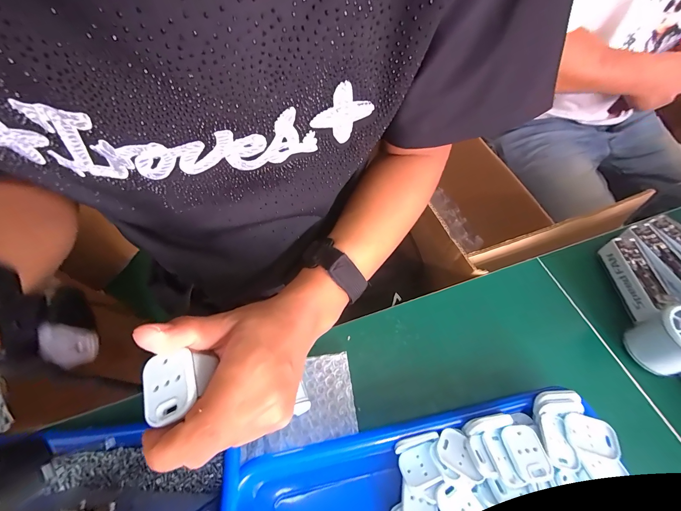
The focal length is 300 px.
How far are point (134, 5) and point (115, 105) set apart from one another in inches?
2.14

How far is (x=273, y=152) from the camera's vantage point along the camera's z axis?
19.4cm

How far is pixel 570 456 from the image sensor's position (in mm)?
249

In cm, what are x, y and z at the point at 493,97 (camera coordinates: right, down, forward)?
(11.7, -12.1, 22.8)

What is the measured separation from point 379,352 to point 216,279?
190 millimetres

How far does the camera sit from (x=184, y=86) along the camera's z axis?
0.462 feet

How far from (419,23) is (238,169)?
0.133 metres

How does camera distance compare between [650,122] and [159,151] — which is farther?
[650,122]

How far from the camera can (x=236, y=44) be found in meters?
0.132

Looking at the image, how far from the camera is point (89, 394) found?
265mm

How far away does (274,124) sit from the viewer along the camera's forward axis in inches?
6.76

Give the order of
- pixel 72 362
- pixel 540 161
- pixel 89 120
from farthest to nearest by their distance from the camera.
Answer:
pixel 540 161
pixel 72 362
pixel 89 120

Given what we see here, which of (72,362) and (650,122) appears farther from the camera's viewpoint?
(650,122)

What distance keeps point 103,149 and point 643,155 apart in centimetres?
107.7

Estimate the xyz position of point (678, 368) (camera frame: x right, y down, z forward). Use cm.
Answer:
(32.4, 10.9, 28.5)

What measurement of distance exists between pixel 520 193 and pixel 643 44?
34.2cm

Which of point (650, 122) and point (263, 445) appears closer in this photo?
point (263, 445)

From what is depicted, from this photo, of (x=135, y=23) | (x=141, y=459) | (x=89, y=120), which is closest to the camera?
(x=135, y=23)

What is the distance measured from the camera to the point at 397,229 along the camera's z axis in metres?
0.292

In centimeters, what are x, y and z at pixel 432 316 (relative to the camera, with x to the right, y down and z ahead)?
(10.7, 7.1, 34.8)

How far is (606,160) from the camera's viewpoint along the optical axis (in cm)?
76.5

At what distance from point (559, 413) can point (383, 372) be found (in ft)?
0.526

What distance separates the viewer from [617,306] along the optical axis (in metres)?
0.358
